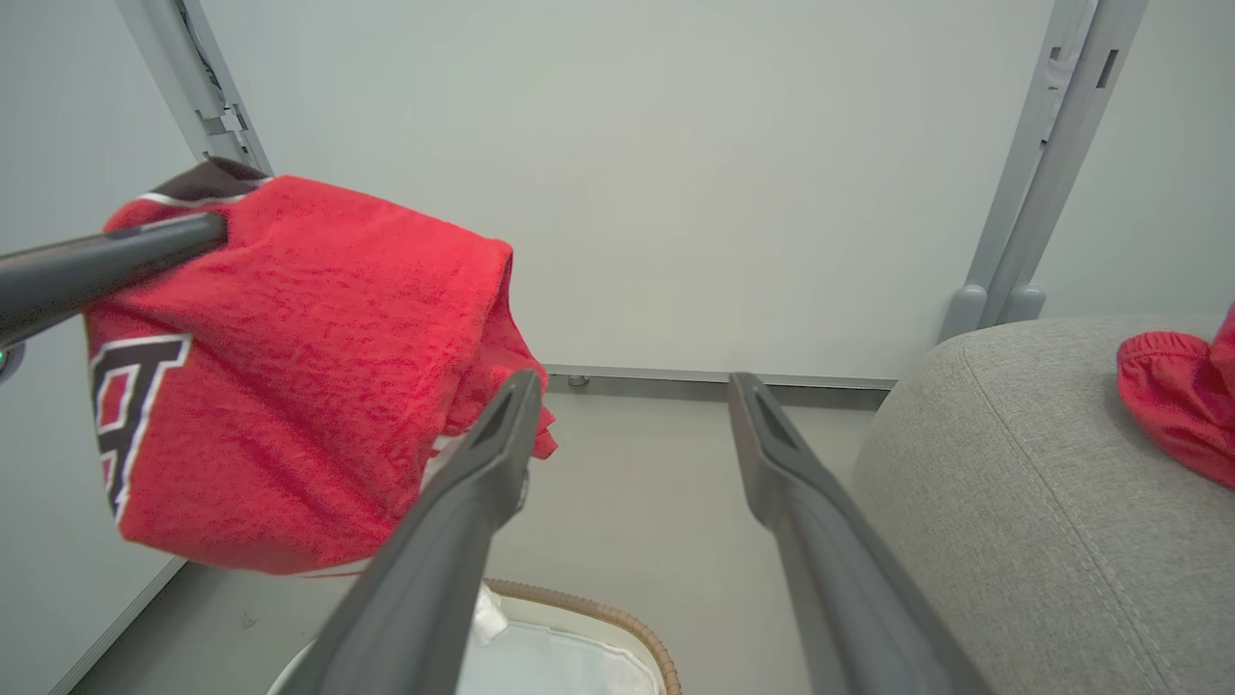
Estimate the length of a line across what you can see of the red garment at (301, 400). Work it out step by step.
Actual size: about 14.0 cm
Opposite edges: (261, 570), (351, 191)
Size in pixels = sqrt((351 - 261)^2 + (570 - 191)^2) = 390 px
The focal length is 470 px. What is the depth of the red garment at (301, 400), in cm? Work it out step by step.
Distance from the camera = focal length * actual size / size in pixels = 470 * 14.0 / 390 = 16.9 cm
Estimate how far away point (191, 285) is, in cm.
14.4
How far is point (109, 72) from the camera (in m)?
0.443
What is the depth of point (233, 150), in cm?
61.8
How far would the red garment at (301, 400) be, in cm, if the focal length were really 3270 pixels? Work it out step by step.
Distance from the camera = focal length * actual size / size in pixels = 3270 * 14.0 / 390 = 117.4 cm
